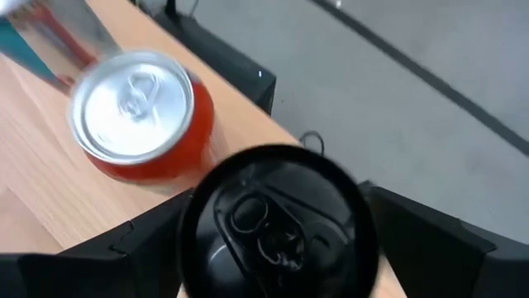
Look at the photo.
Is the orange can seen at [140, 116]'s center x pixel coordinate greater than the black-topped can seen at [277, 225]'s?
no

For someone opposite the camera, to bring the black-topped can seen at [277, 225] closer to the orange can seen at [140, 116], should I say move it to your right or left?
right

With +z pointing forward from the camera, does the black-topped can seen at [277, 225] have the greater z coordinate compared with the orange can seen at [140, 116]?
no

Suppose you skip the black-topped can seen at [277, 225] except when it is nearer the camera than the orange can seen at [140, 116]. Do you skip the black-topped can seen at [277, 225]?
no

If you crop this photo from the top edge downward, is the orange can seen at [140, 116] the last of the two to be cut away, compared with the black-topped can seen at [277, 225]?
no

